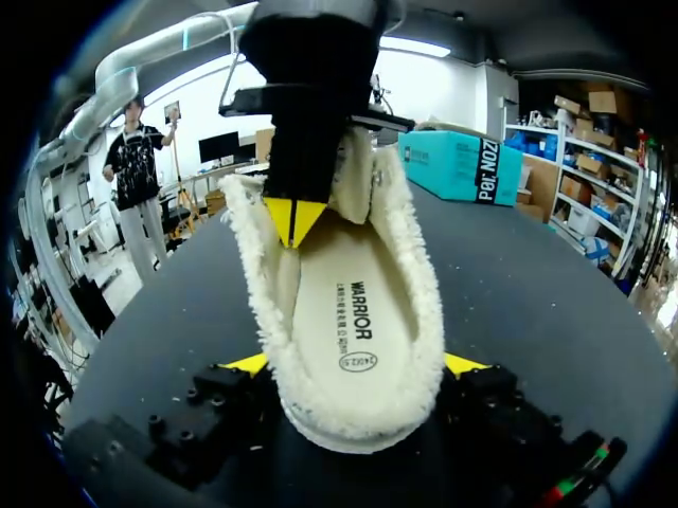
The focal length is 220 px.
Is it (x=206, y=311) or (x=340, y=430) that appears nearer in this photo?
(x=340, y=430)

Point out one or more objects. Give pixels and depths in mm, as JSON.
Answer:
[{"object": "shoe", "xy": [350, 319], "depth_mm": 115}, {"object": "fleece tongue", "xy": [359, 175], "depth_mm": 135}]

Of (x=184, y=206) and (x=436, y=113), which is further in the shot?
(x=436, y=113)

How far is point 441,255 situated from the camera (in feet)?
0.730

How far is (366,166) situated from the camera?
131 millimetres

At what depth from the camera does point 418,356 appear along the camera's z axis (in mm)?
73

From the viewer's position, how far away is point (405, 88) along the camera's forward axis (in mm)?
2482

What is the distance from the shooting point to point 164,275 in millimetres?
198

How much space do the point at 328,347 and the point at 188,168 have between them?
3846 mm

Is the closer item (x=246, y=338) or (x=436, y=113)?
(x=246, y=338)

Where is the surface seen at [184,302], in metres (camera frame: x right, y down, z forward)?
(-0.154, 0.029, 0.160)

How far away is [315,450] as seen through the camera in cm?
7.6

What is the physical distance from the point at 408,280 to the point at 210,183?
11.847 feet

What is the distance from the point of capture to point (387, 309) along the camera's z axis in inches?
4.61

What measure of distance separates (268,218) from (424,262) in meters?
0.109

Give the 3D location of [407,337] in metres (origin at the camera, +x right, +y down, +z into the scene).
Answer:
(0.025, 0.031, 0.098)

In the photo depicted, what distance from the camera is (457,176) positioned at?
0.389 m

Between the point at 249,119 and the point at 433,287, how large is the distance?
11.685 feet
